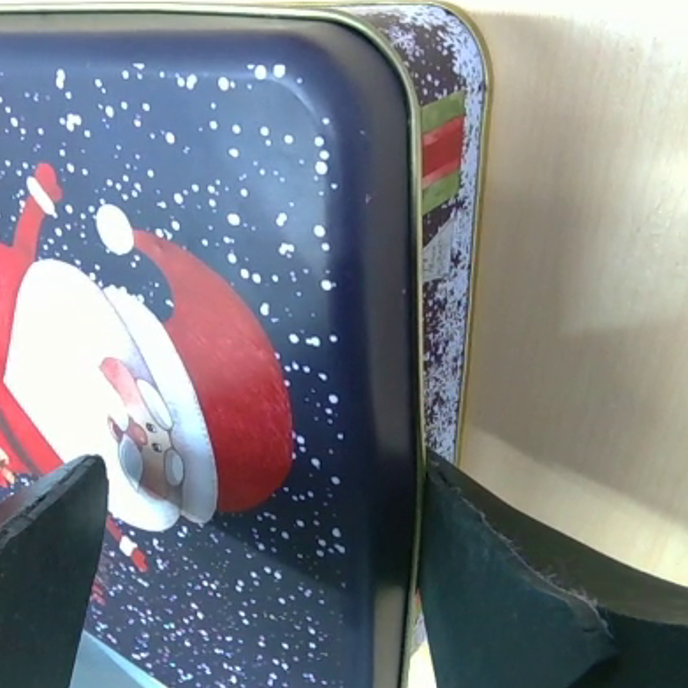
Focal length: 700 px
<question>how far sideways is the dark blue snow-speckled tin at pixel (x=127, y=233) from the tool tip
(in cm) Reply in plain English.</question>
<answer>I need to move sideways to line up with the dark blue snow-speckled tin at pixel (x=127, y=233), and the move is 2.0 centimetres left.</answer>
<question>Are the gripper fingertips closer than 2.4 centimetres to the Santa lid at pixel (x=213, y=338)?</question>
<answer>Nope</answer>
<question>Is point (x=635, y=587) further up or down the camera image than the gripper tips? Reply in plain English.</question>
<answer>In the camera image, point (x=635, y=587) appears further down.</answer>
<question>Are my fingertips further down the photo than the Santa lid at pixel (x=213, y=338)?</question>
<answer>Yep.</answer>
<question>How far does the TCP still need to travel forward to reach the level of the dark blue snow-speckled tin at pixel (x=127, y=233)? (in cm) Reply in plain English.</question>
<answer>Projected onto the approach axis, the distance from the fingertips to the dark blue snow-speckled tin at pixel (x=127, y=233) comes to 1.4 centimetres.</answer>
